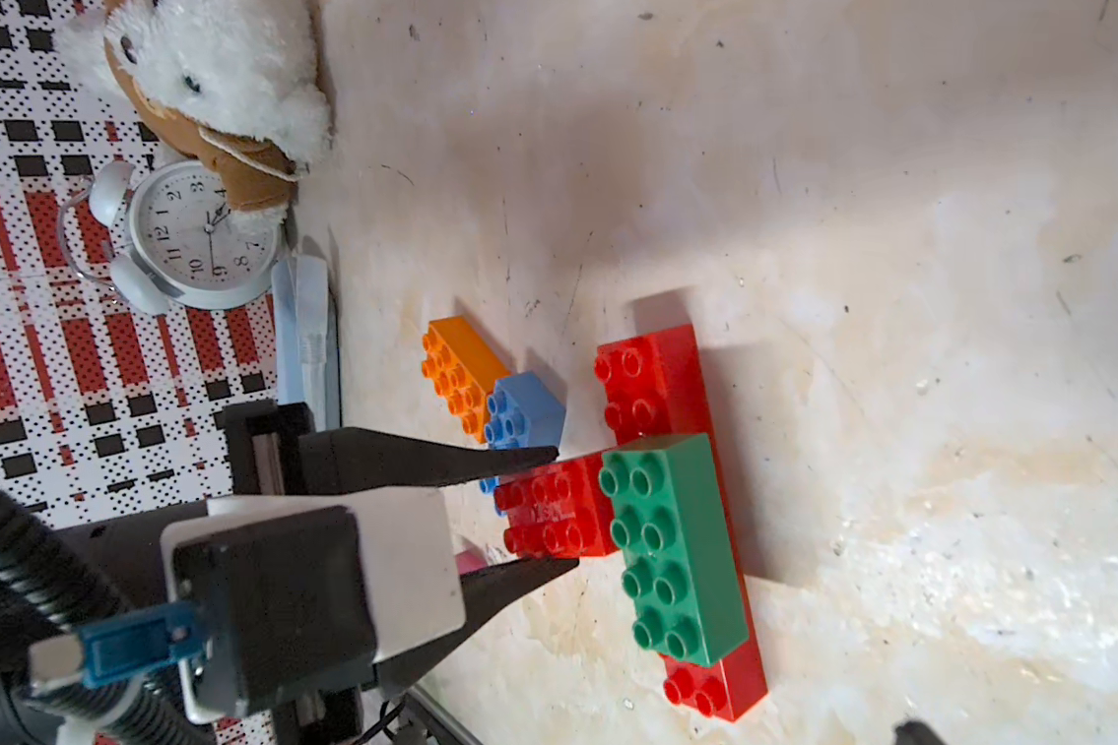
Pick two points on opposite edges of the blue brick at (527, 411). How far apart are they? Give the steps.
Actual size ~ 3.6 cm
Edges: (487, 411), (563, 411)
Size in the image = 563 - 487 = 76 px
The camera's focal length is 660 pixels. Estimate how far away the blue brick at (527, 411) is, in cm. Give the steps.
Depth = focal length * actual size / size in the image = 660 * 3.6 / 76 = 31.3 cm
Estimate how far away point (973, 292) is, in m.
0.157
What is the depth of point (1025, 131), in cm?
14.3
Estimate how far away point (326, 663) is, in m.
0.126
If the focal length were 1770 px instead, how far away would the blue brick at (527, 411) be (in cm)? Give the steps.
Depth = focal length * actual size / size in the image = 1770 * 3.6 / 76 = 83.8 cm
